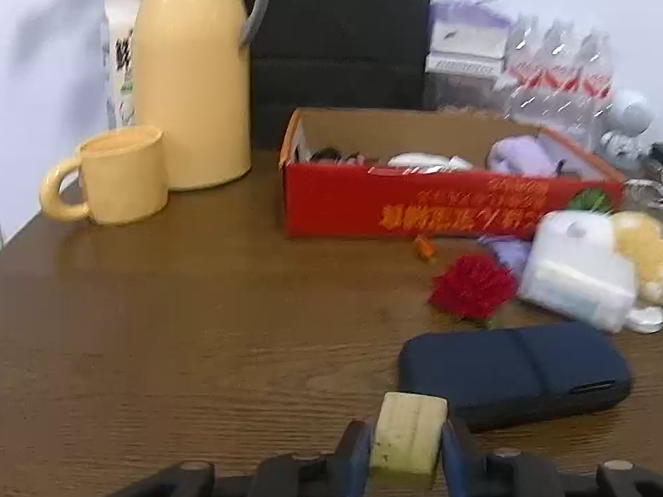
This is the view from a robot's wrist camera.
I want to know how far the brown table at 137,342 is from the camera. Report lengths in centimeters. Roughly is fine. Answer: Maybe 31 cm.
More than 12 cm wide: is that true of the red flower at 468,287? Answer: no
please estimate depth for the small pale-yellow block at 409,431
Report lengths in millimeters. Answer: Looks like 141 mm.
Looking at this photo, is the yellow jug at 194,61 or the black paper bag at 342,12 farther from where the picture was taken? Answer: I think the black paper bag.
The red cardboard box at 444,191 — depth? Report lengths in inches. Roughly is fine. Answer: That's 17 in.
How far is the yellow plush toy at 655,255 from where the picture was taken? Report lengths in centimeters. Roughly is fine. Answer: Approximately 38 cm.
